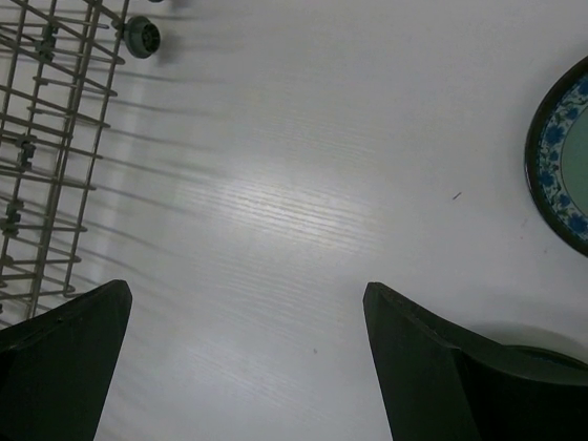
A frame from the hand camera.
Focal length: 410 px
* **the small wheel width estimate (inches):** 1.3
